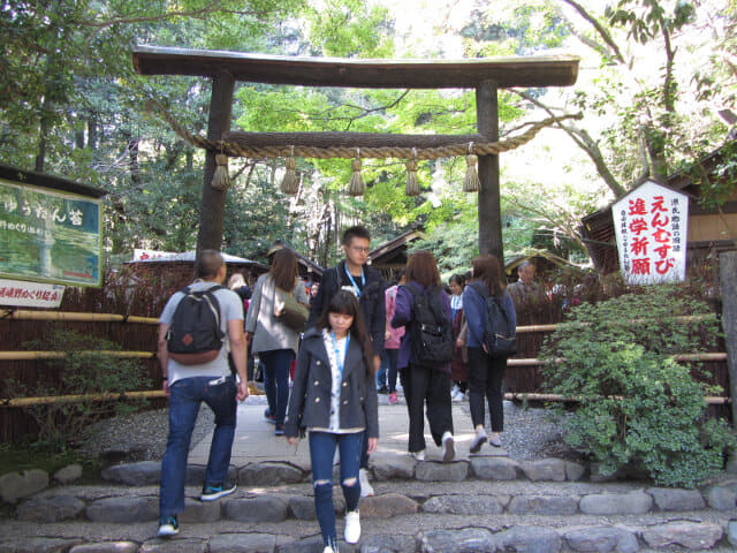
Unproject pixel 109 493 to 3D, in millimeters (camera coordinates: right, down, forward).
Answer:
(-2026, 1701, 4148)

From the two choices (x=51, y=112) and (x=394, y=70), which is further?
(x=394, y=70)

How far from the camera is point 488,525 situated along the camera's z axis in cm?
387

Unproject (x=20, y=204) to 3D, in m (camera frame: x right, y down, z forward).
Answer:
(-3.18, -0.66, 4.84)

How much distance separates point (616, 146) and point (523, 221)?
5.74 metres

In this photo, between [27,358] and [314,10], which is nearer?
[27,358]

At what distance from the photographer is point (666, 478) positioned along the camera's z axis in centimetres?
429

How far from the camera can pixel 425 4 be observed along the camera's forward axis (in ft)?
51.0

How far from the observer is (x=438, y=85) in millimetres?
7152

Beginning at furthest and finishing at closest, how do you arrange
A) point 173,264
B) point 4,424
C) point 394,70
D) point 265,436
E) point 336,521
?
point 173,264, point 394,70, point 265,436, point 4,424, point 336,521

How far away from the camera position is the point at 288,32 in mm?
29609

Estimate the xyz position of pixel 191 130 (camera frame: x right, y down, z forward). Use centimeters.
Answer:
(-248, -204, 742)

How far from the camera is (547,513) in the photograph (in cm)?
412

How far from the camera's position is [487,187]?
6.78 m

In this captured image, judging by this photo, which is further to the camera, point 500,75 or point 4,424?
point 500,75

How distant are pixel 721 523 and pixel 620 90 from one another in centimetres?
816

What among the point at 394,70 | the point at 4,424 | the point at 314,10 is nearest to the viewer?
the point at 4,424

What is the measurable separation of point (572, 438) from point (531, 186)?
12.5 m

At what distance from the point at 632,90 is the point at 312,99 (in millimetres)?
6301

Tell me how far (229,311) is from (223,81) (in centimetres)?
398

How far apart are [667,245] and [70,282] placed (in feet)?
24.5

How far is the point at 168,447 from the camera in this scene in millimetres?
3572

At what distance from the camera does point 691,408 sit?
171 inches
